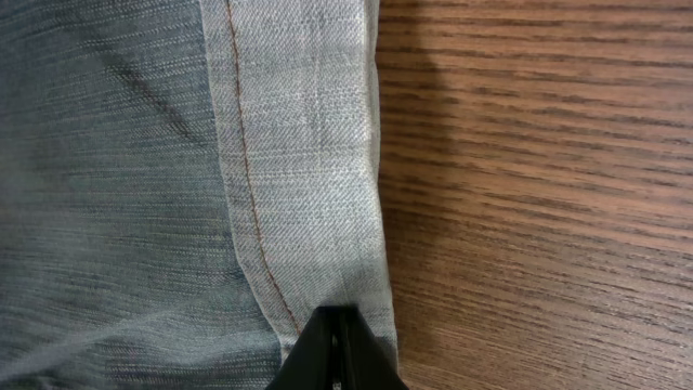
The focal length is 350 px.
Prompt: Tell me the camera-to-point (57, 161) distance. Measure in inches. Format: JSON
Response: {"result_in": 4.6}

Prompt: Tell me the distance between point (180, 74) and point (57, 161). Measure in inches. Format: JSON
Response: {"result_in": 2.5}

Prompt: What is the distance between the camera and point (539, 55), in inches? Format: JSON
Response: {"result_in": 2.7}

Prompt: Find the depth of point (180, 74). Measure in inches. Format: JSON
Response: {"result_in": 3.6}

